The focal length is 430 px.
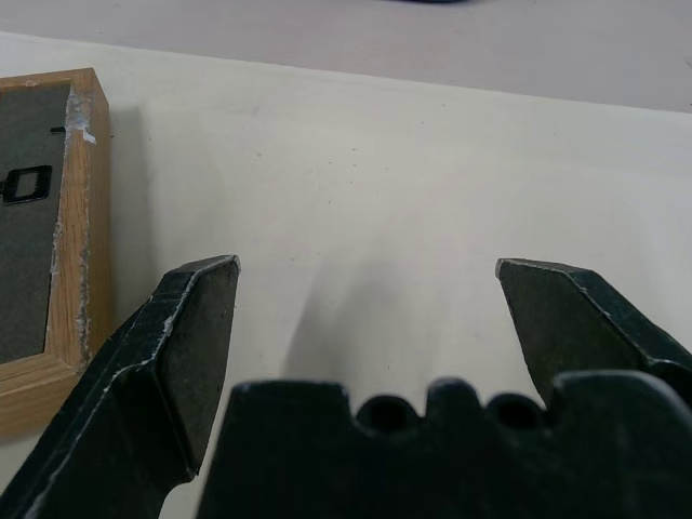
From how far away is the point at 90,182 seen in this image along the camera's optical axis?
145 mm

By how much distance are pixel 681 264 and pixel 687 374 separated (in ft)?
0.395

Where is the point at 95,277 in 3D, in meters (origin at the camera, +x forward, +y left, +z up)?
(0.123, 0.071, -0.005)

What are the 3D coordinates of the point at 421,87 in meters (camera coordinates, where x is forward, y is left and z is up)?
(0.223, -0.042, 0.091)

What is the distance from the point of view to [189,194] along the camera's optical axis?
0.546 feet

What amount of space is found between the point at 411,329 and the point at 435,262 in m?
0.029

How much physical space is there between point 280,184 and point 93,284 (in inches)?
3.12

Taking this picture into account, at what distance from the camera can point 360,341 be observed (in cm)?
12.9

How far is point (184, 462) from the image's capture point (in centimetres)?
6.9

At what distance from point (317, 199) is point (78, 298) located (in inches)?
3.51

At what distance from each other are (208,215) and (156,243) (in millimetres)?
22

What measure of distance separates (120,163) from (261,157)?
5.8 centimetres

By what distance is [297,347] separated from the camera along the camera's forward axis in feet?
0.415

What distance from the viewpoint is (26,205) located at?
0.440 feet

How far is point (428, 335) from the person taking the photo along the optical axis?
13.0 cm

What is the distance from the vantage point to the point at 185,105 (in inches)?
8.11

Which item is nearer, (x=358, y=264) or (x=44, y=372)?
(x=44, y=372)

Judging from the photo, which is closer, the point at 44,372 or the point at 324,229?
the point at 44,372

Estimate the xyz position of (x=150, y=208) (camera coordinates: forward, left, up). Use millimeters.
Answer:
(159, 71, 19)

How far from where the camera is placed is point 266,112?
20.3 centimetres
